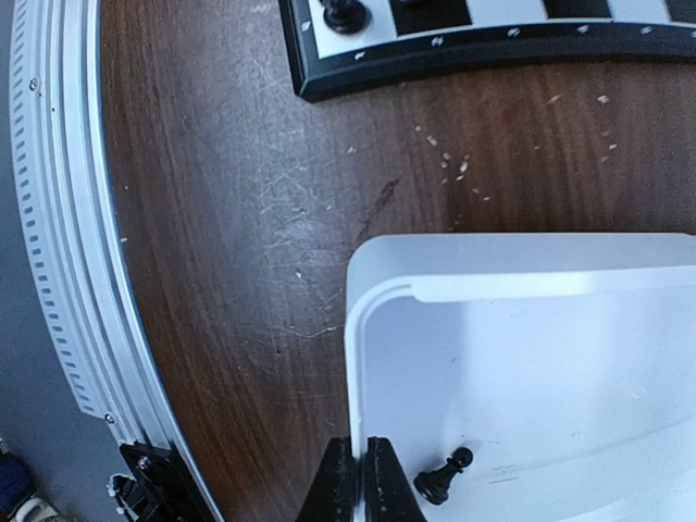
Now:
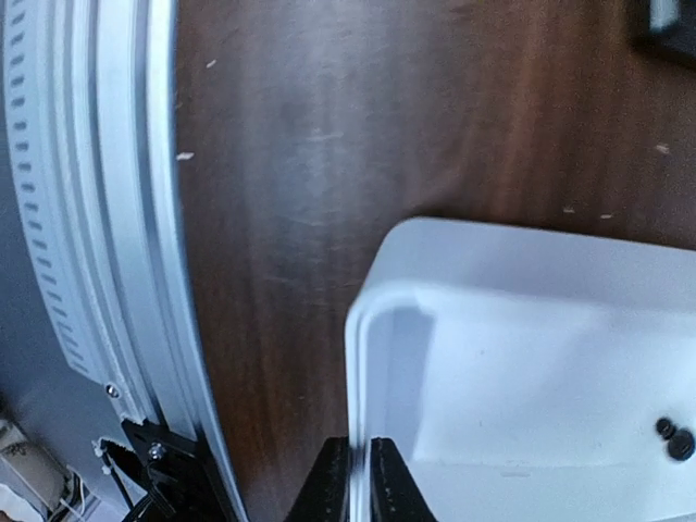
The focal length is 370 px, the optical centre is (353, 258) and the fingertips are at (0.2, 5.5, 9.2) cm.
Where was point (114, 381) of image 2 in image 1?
[110, 410]
